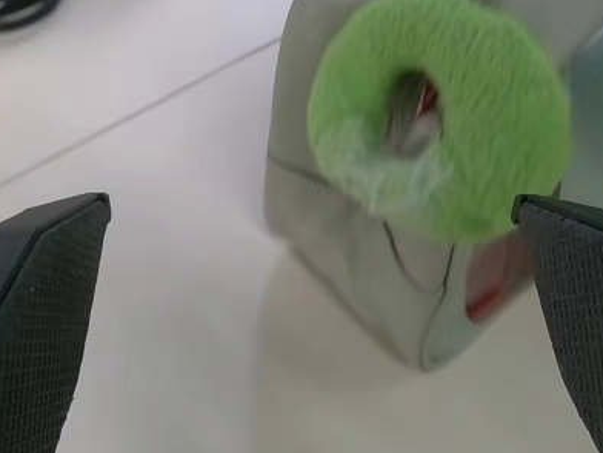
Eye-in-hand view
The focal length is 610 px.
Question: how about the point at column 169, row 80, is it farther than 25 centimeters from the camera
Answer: Yes.

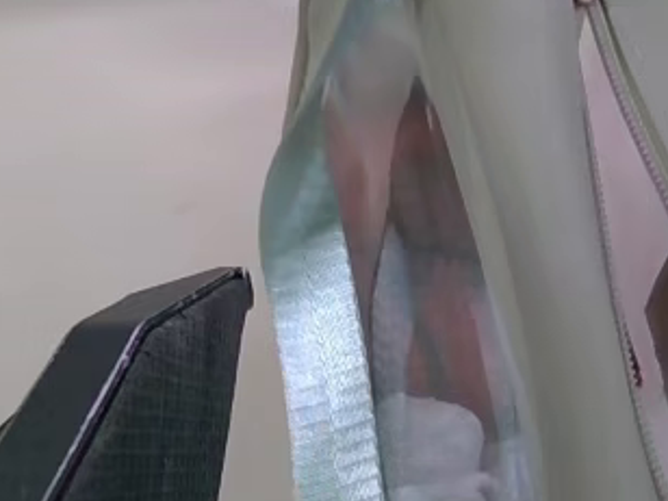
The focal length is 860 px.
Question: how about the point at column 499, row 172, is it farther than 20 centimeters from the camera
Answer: No.

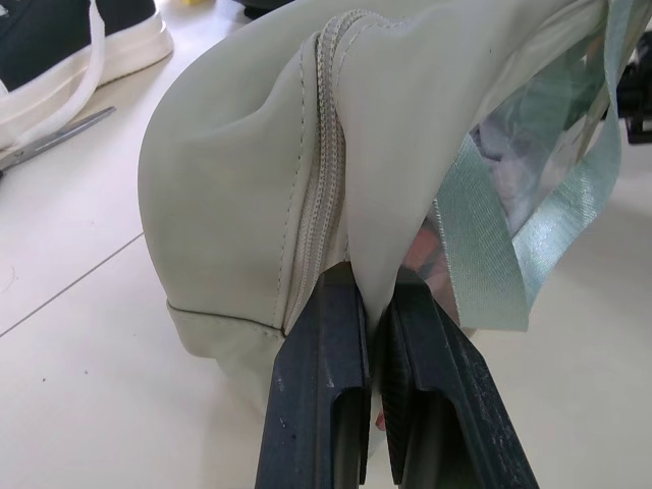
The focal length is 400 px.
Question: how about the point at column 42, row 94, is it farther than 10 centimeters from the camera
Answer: Yes.

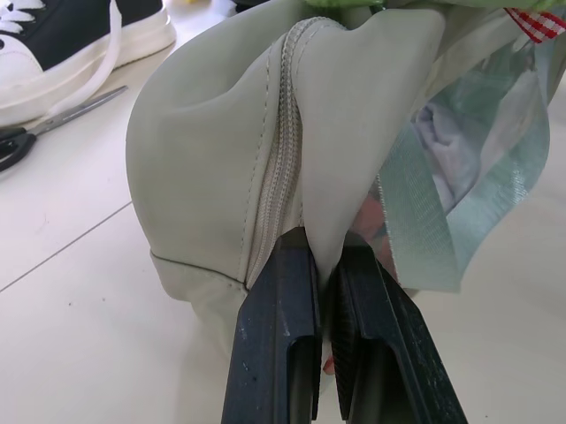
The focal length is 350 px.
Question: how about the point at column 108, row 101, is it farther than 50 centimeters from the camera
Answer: No.

